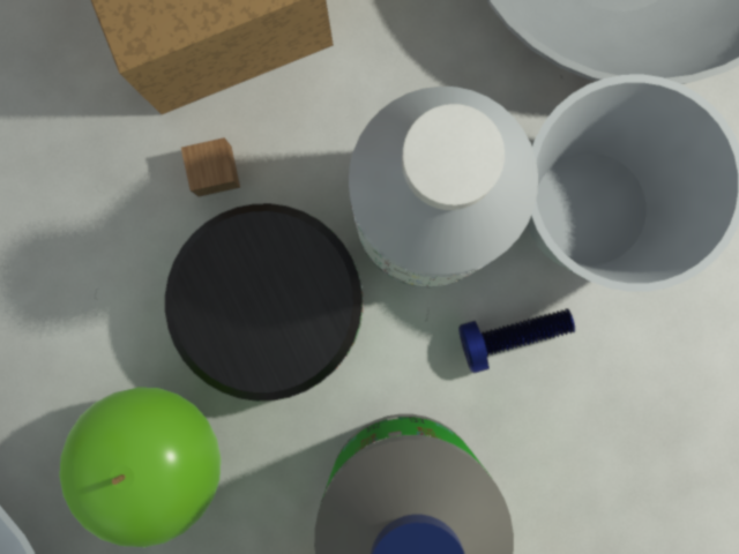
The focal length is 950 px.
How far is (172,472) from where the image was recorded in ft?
1.24

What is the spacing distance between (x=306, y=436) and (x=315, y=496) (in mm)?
27

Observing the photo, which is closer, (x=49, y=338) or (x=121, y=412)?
(x=121, y=412)

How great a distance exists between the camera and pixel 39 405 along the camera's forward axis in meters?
0.44

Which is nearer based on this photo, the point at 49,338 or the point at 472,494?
the point at 472,494

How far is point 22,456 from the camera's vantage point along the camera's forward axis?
1.426ft

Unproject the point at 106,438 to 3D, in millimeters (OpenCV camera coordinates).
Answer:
(-104, 64, 377)

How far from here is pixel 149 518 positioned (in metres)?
0.38

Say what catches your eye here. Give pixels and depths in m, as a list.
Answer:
- bolt [510,336]: 0.420 m
- block [210,167]: 0.421 m
- bottle [441,185]: 0.281 m
- can [263,302]: 0.402 m

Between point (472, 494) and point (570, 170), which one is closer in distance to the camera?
point (472, 494)

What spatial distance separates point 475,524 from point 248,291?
0.14 metres

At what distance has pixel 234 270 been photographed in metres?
0.40

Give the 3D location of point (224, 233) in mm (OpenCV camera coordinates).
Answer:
(-62, -18, 404)

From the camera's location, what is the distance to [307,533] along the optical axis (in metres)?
0.43

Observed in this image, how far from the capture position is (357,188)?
32.5 centimetres

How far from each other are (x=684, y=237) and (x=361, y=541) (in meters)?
0.18

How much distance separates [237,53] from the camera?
401mm

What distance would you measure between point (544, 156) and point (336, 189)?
0.10 m
